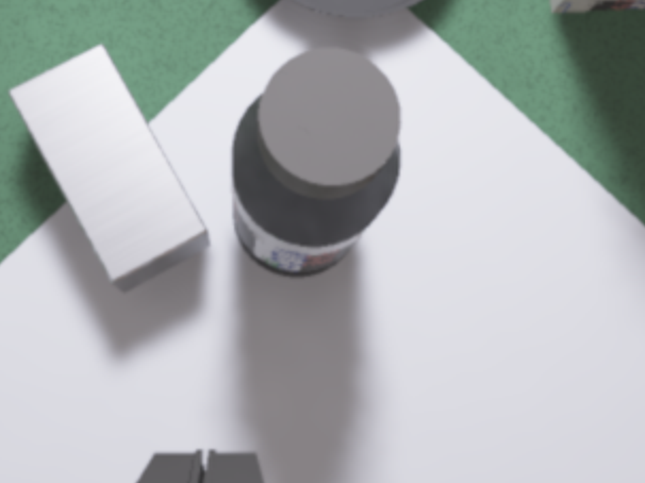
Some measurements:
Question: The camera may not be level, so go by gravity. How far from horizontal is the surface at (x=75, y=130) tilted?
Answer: 0 degrees

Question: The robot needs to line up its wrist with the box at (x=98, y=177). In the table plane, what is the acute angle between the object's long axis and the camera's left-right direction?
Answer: 60 degrees

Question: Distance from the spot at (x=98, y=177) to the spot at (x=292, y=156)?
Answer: 92 mm

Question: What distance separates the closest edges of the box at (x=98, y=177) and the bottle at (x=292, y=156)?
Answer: 9 mm

